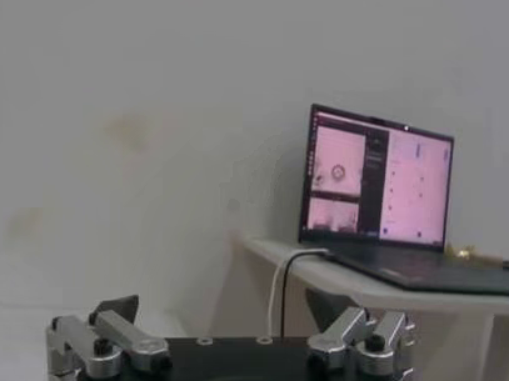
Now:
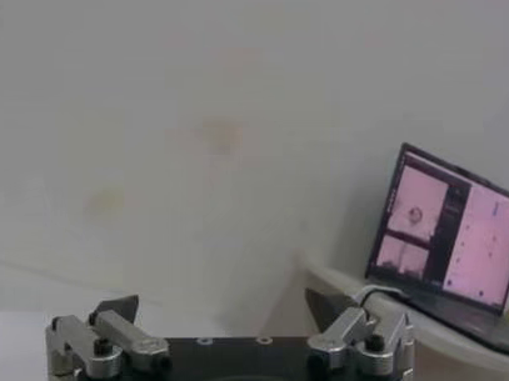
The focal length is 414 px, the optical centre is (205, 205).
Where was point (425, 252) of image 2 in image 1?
[355, 206]
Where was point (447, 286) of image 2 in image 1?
[383, 235]
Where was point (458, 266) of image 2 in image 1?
[391, 213]
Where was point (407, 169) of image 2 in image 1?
[321, 129]
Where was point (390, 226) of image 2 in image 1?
[315, 188]
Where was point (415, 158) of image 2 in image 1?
[327, 116]
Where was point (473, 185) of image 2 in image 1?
[391, 132]
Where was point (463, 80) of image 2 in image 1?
[364, 31]
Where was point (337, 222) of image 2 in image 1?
[267, 194]
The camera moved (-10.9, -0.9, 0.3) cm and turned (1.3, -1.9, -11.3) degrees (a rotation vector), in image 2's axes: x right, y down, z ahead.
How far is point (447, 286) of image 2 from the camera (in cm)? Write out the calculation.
Same point in image 1: (383, 235)
Lens distortion: small
With the camera's turn undone = (383, 235) rotated by (-1.3, 1.9, 11.3) degrees = (389, 281)
Parallax in x = 389 − 447 = -58 px
Pixels from centre = 389 − 205 = 184 px
Depth = (focal length × move right − pixels from centre × move ahead) ÷ parallax = (414 × (-10.9) − 184 × 0.3) ÷ (-58) = (-4512.6 − 55.2) ÷ (-58) = -4567.8 ÷ (-58) = 78.8 cm
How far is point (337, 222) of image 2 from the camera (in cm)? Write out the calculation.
Same point in image 1: (267, 194)
Lens distortion: small
With the camera's turn undone = (267, 194) rotated by (-1.3, 1.9, 11.3) degrees = (281, 217)
Parallax in x = 281 − 337 = -56 px
Pixels from centre = 281 − 205 = 76 px
Depth = (focal length × move right − pixels from centre × move ahead) ÷ parallax = (414 × (-10.9) − 76 × 0.3) ÷ (-56) = (-4512.6 − 22.8) ÷ (-56) = -4535.4 ÷ (-56) = 81.0 cm
